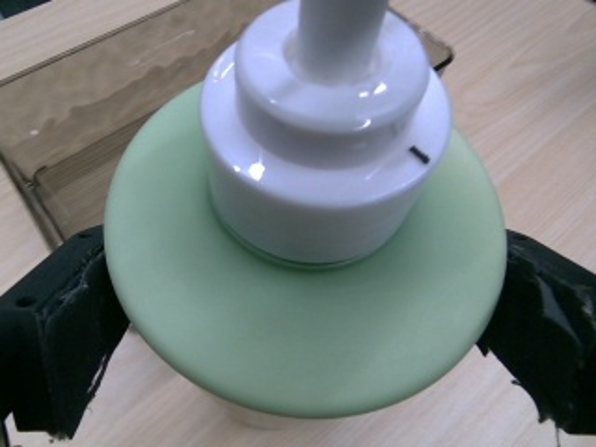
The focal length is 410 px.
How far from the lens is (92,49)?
0.248 meters

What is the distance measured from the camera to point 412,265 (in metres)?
0.077

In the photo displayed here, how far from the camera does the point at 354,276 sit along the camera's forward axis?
0.074 m

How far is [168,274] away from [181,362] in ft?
0.051

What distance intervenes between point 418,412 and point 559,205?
0.611 ft

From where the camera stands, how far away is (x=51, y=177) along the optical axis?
28.3 cm

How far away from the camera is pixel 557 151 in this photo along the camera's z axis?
13.24 inches

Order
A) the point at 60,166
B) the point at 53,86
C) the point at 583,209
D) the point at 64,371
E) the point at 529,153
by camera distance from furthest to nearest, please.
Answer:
the point at 529,153 → the point at 583,209 → the point at 60,166 → the point at 53,86 → the point at 64,371

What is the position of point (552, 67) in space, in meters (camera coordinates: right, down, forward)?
(0.229, -0.141, 0.387)

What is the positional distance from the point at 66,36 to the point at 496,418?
0.449 m

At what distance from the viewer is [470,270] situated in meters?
0.078

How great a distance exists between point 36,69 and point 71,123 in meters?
0.051

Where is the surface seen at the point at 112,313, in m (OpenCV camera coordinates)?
(-0.038, 0.018, 0.079)

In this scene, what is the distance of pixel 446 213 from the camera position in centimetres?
8.3

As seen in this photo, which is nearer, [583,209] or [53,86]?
[53,86]

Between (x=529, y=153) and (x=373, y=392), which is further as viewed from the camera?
(x=529, y=153)

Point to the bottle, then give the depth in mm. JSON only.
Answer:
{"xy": [304, 308], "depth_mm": 71}

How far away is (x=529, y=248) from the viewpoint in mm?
87
